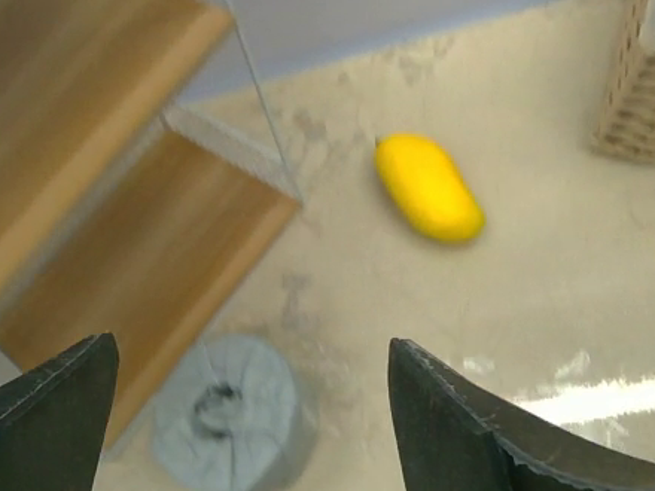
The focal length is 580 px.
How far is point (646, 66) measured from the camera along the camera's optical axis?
44.5cm

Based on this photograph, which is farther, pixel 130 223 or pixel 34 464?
pixel 130 223

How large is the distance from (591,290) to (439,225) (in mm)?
137

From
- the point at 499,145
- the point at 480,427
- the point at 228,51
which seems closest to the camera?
the point at 480,427

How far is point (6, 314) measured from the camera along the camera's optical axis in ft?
1.846

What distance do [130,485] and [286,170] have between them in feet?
1.087

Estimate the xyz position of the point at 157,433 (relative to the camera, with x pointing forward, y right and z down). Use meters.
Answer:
(0.388, -0.117, 0.129)

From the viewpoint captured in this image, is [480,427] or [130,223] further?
[130,223]

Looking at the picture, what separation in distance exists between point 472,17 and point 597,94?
156 mm

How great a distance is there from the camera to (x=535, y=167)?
557 mm

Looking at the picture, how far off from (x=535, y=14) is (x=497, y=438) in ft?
2.099

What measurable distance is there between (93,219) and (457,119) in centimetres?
38.8

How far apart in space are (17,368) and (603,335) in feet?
1.741

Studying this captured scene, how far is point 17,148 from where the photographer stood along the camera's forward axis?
1.097ft

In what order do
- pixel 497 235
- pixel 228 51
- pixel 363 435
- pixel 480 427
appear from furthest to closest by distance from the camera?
pixel 228 51 → pixel 497 235 → pixel 363 435 → pixel 480 427

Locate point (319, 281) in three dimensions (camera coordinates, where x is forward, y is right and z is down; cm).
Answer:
(54.0, -0.8, 3.4)

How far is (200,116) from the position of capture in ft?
2.138

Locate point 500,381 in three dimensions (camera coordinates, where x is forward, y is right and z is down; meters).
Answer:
(0.482, 0.140, 0.111)

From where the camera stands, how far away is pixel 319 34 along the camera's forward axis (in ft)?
2.053

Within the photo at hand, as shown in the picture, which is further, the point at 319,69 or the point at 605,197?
the point at 319,69

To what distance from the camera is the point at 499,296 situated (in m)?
0.510

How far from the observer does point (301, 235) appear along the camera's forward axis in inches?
22.13

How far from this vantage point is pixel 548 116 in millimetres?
576
